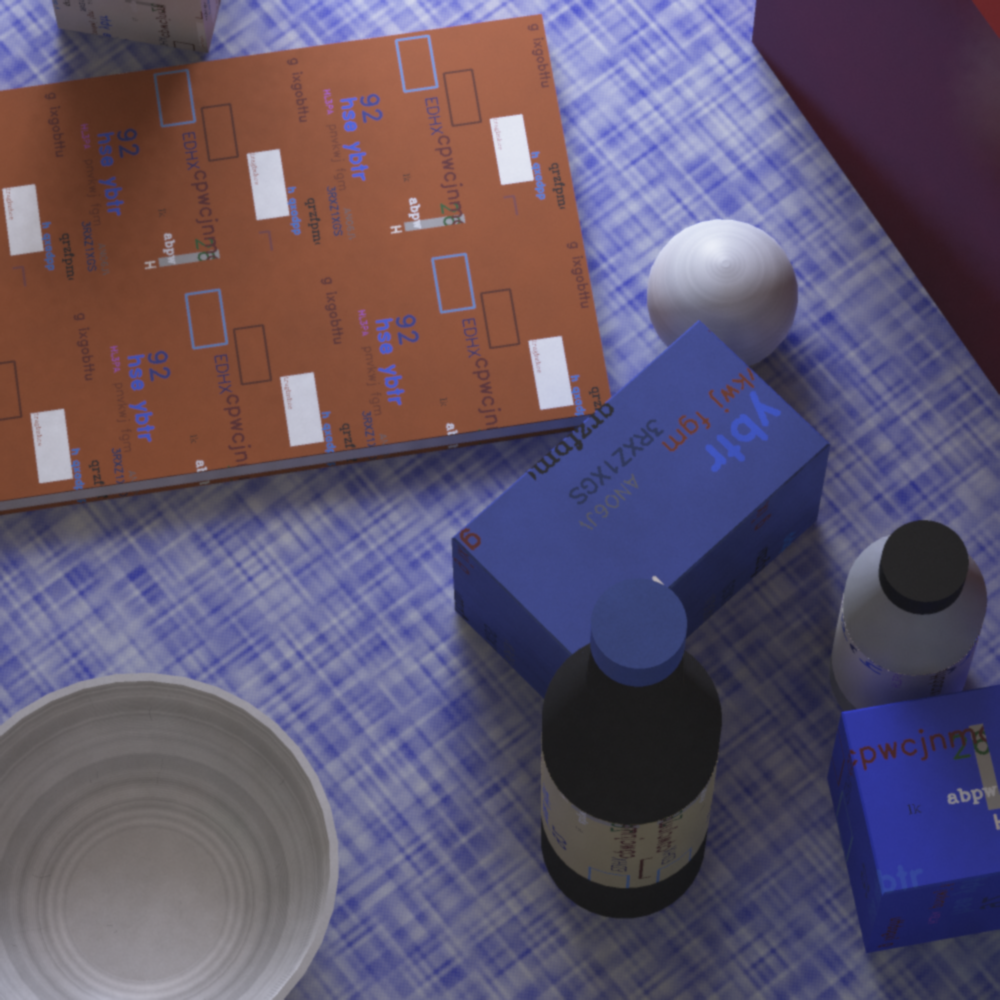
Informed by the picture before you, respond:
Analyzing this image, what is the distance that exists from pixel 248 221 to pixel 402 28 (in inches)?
4.25

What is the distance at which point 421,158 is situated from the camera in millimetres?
1605

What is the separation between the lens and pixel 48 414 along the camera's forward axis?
1.567m

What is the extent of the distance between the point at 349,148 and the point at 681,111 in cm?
13.1

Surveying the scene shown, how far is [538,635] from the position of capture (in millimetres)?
1481

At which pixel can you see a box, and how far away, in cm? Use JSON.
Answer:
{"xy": [642, 506], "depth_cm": 148.5}

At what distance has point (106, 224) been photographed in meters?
1.596

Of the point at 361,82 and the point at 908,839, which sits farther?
the point at 361,82

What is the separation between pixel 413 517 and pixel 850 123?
0.222 metres

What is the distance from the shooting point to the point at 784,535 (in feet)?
5.063

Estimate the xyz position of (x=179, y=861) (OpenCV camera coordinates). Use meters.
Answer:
(-0.116, 0.131, 1.514)

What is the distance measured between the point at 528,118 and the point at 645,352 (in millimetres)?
103

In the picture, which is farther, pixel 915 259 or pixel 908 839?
pixel 915 259

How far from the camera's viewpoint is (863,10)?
1501mm

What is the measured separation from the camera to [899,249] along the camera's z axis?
1.603m

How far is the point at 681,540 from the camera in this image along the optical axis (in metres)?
1.481

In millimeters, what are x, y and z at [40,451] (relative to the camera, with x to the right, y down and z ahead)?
(-171, -18, 1561)

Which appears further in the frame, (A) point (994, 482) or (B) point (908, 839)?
(A) point (994, 482)
